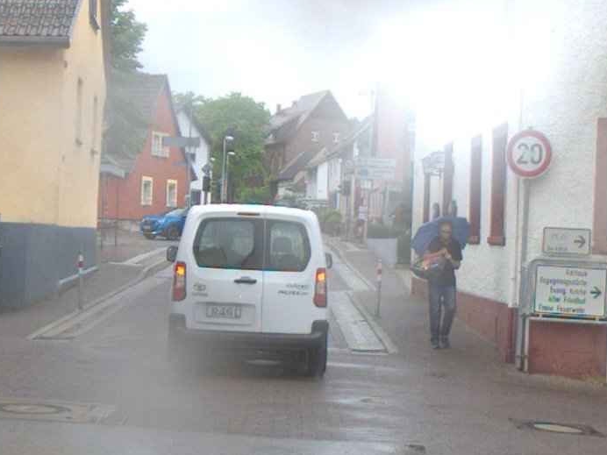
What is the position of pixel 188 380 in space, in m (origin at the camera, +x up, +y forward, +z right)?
(-1.53, 14.88, -1.22)

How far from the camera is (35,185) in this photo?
25837 mm

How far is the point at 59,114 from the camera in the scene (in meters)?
25.8

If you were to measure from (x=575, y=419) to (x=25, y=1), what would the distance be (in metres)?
20.6

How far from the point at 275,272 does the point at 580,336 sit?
7.74 meters

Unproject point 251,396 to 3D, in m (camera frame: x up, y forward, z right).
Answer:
(-1.55, 13.53, -0.50)

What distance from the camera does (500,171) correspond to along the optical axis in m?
20.6

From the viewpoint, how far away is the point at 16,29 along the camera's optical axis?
2557cm

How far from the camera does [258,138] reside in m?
15.1

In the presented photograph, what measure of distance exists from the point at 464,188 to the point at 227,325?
9.87 m

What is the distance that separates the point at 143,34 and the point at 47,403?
39778 mm

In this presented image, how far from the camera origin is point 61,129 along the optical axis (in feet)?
84.6

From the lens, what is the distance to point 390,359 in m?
18.1

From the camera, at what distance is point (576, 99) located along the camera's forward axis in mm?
7735

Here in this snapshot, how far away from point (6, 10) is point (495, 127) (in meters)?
10.0

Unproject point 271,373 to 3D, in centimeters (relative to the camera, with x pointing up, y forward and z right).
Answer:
(-154, 1565, -36)

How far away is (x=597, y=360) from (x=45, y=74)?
19.6m

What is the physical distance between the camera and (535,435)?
7558mm
